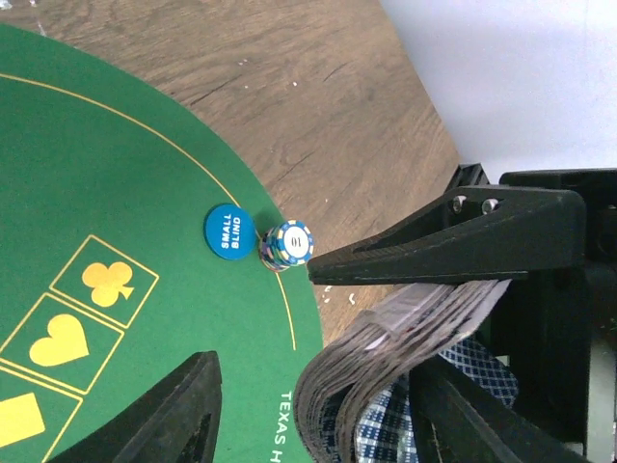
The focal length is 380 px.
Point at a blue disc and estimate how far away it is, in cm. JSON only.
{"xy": [229, 233], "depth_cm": 32.6}
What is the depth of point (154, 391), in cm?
7.0
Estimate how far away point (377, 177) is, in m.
0.498
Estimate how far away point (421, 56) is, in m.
0.652
